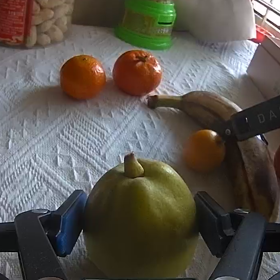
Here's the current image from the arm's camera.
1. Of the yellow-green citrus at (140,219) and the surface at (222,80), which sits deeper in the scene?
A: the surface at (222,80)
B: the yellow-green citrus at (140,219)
A
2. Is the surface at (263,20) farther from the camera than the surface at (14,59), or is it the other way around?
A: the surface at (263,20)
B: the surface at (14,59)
A
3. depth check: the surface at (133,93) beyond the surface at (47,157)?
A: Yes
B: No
A
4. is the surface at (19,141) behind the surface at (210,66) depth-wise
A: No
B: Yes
A
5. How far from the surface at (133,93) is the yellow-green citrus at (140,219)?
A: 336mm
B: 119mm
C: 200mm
C
